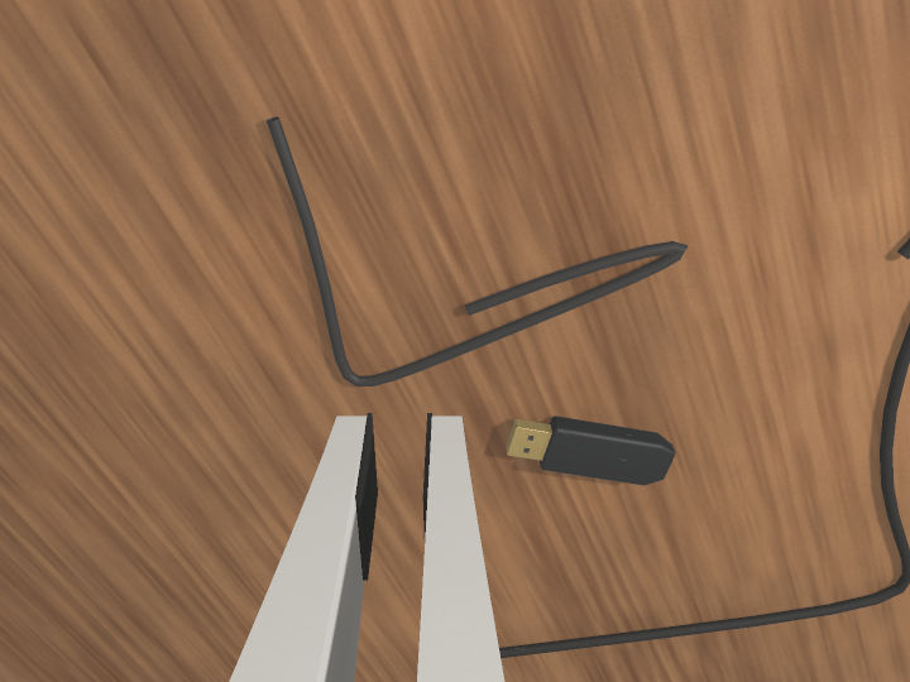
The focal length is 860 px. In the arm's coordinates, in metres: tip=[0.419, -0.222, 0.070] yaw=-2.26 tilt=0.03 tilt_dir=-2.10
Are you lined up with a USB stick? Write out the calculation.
USB stick: at (593, 450)
Spot straight below the gripper: (412, 200)
Error right in the picture ≈ 0.055 m
Error up in the picture ≈ -0.084 m
Picture right, in the arm's axes = (cos(yaw), sin(yaw)) = (cos(-2.26), sin(-2.26)) = (-0.636, -0.772)
Picture up, in the arm's axes = (-sin(yaw), cos(yaw)) = (0.772, -0.636)
Move = error right * picture right + error up * picture up = 0.055 * (-0.636, -0.772) + (-0.084) * (0.772, -0.636) = (-0.100, 0.011) m
Goal = tip + move = (0.419, -0.222) + (-0.100, 0.011) = (0.319, -0.211) m
Distance to move = sqrt((-0.100)^2 + 0.011^2) = 0.101 m
Lined up (within 0.02 m)? 0.101 >= 0.02, so no
